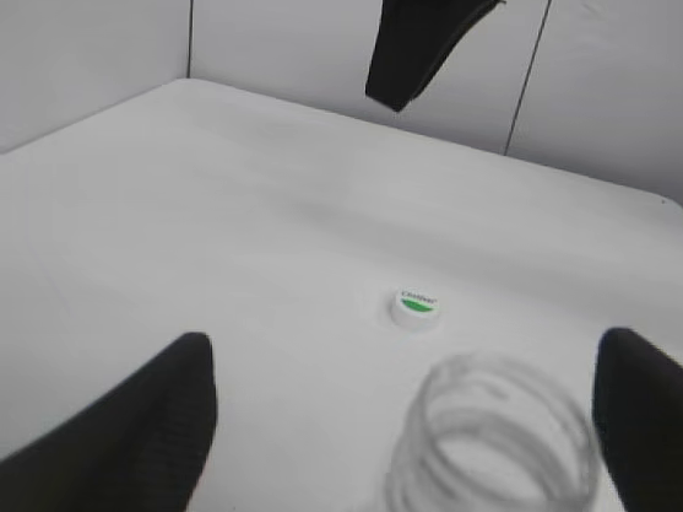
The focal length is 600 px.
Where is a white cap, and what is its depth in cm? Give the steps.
Position in the image: (412, 310)
Endpoints: (391, 310), (439, 310)
Apparent span = 439 - 391 = 48 px
True span ~ 3.0 cm
Distance = focal length * true span / apparent span = 600 * 3.0 / 48 = 37.5 cm
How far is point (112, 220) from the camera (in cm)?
38.1
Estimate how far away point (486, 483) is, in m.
0.272
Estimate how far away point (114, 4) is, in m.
0.558
